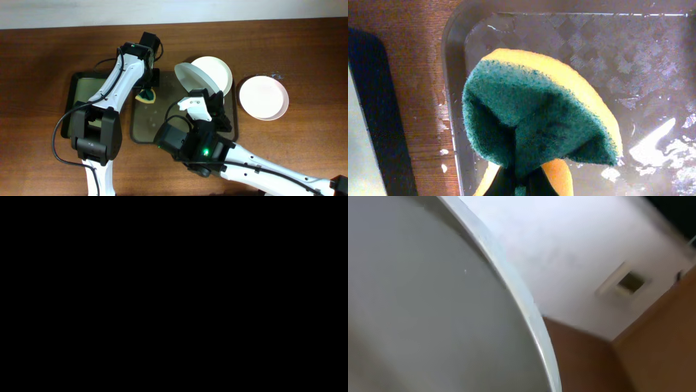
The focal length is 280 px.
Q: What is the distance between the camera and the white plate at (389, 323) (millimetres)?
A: about 138mm
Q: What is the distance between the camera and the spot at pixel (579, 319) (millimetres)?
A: about 829mm
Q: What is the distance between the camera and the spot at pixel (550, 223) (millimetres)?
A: about 611mm
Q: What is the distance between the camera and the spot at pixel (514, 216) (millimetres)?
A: about 587mm
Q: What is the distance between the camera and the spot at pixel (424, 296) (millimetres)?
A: about 124mm
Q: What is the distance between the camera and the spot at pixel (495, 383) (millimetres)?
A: about 116mm
